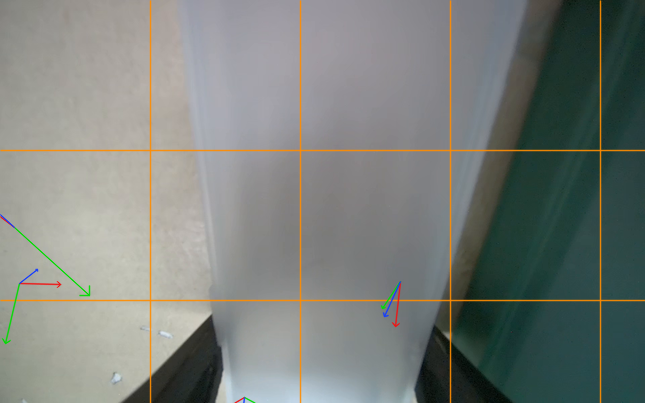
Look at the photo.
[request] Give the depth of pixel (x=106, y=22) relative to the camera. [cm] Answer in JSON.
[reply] {"answer_cm": 7}
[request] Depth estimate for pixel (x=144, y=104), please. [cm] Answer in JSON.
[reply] {"answer_cm": 8}
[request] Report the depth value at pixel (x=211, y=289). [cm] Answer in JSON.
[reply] {"answer_cm": 10}
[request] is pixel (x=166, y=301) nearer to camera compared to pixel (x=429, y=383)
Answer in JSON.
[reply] {"answer": false}
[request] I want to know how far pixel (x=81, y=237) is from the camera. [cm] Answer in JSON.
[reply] {"answer_cm": 10}
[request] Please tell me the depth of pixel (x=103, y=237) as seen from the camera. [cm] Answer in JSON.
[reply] {"answer_cm": 10}
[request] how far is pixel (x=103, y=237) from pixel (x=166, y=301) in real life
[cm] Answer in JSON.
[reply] {"answer_cm": 4}
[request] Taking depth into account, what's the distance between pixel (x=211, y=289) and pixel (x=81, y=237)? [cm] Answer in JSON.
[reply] {"answer_cm": 6}
